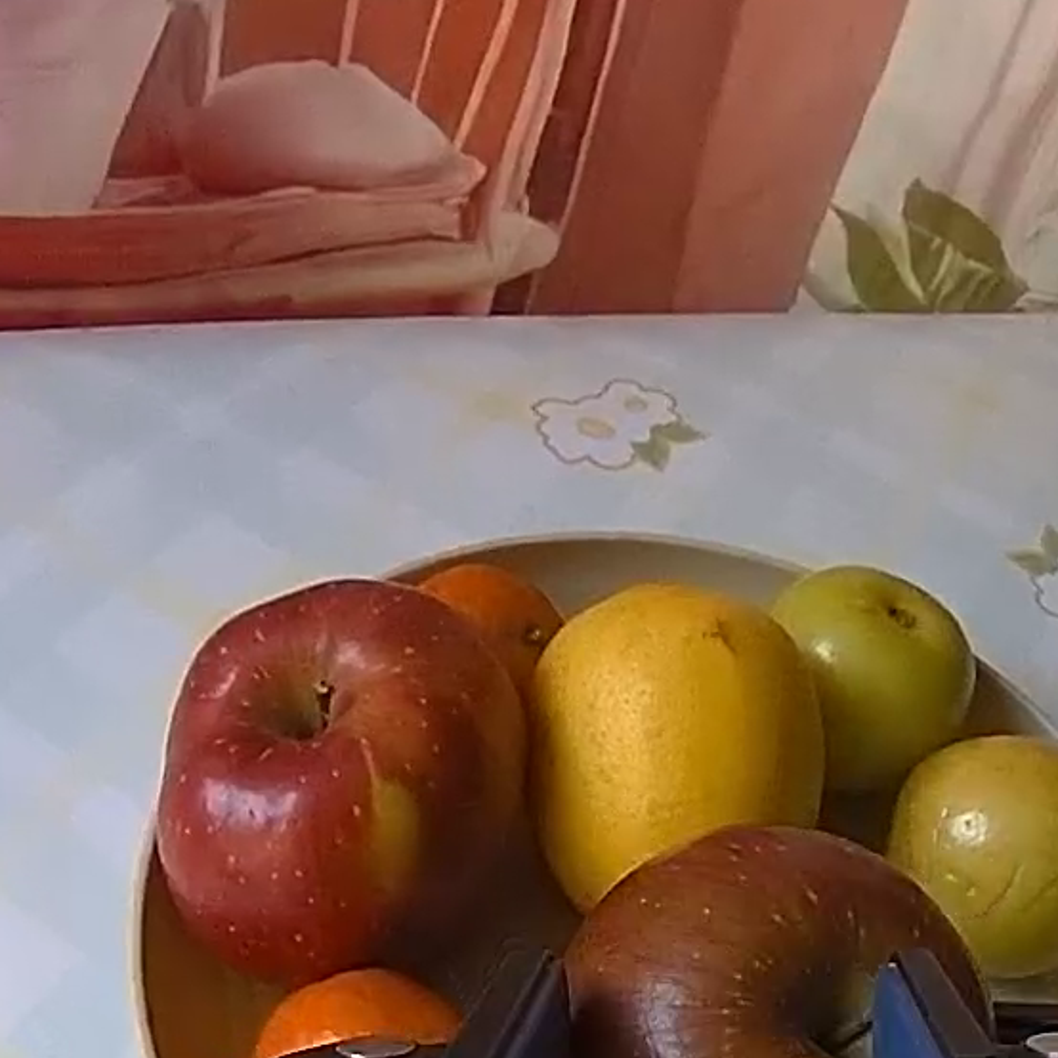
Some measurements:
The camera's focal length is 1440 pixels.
Moving the small orange mandarin at (396,997) toward the red apple at (342,730): up or down, as seen in the picture?
=> Up
Would the robot find the red apple at (342,730) too wide for its fingers, which open to 0.1 meters? (yes/no)
=> No
With the wrist camera held in place, toward which side should the red apple at (342,730) be moved to centre it horizontally in the image?
=> Right
